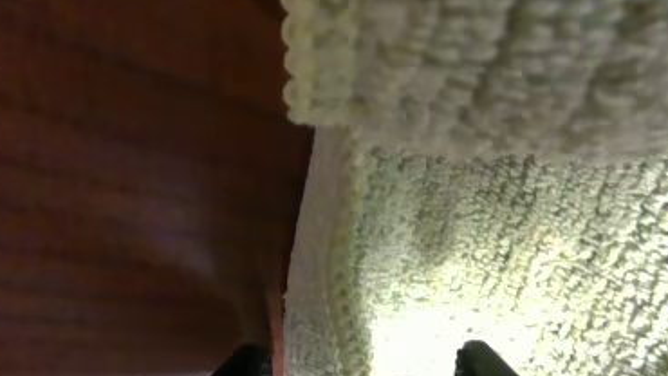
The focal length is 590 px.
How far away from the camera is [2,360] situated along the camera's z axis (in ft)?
0.253

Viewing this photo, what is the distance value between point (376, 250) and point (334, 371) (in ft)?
0.077

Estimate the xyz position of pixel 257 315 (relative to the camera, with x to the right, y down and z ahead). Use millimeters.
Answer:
(-13, 21, 100)

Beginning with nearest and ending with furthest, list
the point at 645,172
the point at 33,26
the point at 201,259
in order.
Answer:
the point at 33,26 → the point at 201,259 → the point at 645,172

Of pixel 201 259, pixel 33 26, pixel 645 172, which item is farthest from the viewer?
pixel 645 172

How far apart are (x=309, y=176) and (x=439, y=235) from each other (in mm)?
28

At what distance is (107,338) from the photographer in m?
0.085

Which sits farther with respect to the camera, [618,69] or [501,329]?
[501,329]

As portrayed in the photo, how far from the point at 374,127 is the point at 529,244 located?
0.056m

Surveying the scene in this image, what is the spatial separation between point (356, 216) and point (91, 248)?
0.039 metres

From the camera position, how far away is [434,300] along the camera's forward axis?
0.112 metres

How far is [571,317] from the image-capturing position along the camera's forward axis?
0.412 feet

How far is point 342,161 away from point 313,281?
2.1 centimetres

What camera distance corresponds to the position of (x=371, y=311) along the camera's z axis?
0.104m

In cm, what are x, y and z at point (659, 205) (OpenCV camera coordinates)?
(6.6, 0.3, 11.6)

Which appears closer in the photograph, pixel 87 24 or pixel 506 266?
pixel 87 24

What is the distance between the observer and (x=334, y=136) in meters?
0.088

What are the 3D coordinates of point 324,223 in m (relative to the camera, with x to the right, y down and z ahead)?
(-0.001, 0.005, 0.093)

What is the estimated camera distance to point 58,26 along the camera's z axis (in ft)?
0.207

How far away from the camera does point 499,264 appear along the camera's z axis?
11.3 centimetres

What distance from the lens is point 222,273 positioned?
0.092 meters

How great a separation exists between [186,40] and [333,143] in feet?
0.088

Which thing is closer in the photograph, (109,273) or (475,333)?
(109,273)
